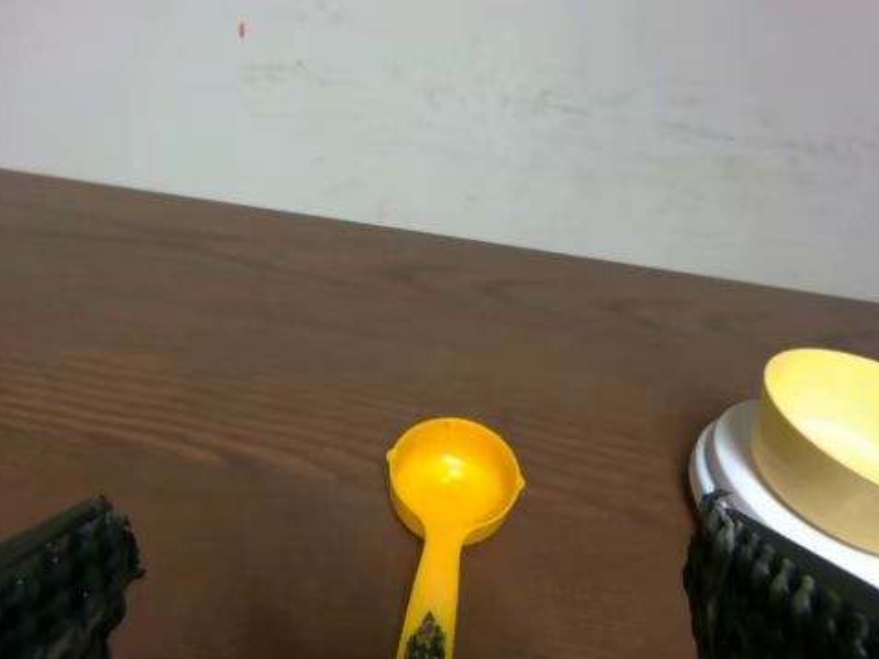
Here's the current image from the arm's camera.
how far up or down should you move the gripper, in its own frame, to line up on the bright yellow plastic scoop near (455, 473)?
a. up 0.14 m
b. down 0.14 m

b.

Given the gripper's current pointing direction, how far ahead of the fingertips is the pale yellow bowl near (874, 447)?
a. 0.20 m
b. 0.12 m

a.

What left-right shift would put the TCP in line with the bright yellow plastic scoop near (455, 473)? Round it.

Right 0.02 m.

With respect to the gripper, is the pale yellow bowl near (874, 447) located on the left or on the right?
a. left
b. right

b.

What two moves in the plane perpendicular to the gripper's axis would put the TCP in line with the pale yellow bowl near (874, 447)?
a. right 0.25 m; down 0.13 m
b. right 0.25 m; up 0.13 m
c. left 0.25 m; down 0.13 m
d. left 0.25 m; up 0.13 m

a.

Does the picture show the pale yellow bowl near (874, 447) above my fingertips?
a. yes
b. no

a.

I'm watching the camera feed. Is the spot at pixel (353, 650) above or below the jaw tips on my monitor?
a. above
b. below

b.

